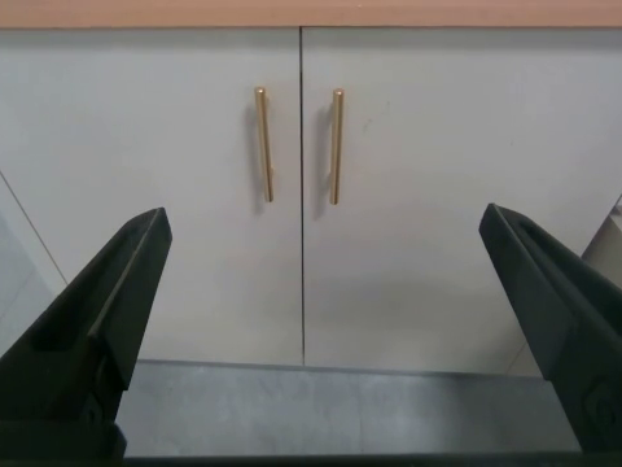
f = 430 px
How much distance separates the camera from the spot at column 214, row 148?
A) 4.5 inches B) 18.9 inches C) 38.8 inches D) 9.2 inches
B
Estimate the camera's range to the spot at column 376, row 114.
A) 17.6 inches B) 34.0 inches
A
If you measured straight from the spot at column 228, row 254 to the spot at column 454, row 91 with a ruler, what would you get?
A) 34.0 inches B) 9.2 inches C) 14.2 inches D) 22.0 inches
C
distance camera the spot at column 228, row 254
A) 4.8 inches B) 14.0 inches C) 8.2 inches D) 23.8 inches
D
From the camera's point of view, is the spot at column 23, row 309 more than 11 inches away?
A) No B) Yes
B
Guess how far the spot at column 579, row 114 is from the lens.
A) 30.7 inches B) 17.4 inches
B
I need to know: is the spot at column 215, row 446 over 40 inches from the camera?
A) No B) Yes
A
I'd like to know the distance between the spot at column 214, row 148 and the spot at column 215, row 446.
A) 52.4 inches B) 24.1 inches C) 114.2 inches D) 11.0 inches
B
